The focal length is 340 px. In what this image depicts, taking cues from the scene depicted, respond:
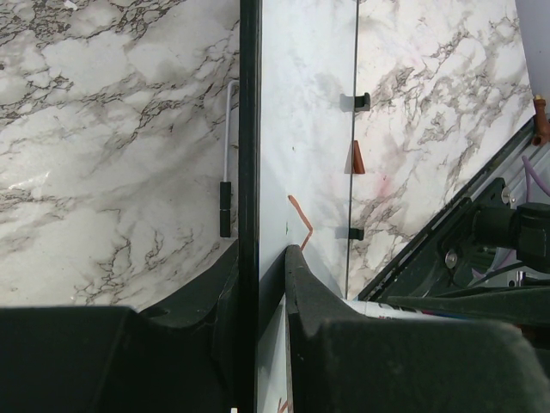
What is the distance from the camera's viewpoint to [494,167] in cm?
57.9

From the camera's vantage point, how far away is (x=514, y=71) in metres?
0.583

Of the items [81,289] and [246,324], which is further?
[81,289]

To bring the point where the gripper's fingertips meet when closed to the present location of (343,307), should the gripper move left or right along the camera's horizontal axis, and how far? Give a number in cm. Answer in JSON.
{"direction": "right", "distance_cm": 2.3}

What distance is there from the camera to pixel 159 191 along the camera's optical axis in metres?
0.294

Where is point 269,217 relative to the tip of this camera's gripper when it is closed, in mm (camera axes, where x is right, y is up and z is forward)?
(4, 16, -31)

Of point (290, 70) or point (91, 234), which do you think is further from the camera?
point (91, 234)

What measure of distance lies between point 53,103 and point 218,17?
16.0cm

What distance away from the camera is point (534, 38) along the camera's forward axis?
0.591 metres

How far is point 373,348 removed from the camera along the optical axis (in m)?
0.033

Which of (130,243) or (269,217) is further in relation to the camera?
(130,243)

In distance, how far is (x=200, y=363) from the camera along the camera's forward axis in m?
0.072

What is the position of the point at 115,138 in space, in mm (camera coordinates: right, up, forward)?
(-132, 59, 273)

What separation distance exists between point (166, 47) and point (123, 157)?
0.334 feet

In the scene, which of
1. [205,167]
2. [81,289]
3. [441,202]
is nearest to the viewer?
[81,289]

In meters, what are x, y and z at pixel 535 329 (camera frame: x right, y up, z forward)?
(0.144, -0.066, 0.185)

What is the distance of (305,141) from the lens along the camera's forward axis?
0.168 metres

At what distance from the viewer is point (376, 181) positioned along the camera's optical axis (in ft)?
1.423

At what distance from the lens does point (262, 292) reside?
0.364 feet

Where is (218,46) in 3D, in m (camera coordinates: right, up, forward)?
(-0.054, 0.151, 0.309)

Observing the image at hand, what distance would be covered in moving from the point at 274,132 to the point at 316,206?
0.086 metres

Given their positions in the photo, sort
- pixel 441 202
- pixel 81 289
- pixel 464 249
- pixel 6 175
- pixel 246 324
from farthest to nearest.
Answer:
pixel 464 249 → pixel 441 202 → pixel 81 289 → pixel 6 175 → pixel 246 324

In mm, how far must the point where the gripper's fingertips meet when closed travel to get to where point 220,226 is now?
182

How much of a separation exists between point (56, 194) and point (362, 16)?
374 mm

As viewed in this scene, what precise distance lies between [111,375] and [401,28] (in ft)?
1.644

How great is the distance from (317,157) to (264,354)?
11.9cm

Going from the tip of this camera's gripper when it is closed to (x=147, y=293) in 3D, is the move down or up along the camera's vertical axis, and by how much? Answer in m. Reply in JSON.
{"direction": "down", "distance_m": 0.055}
